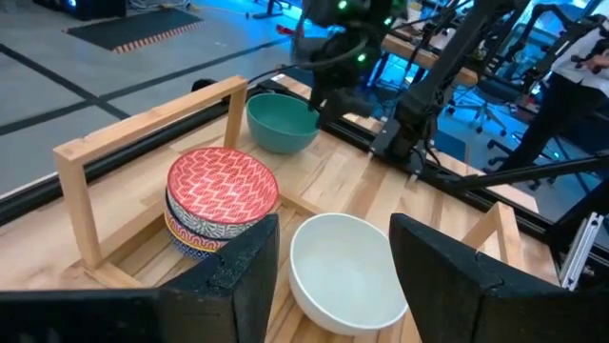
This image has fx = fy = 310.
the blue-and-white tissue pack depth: not in view
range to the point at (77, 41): 247 cm
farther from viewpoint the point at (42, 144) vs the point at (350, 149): the point at (42, 144)
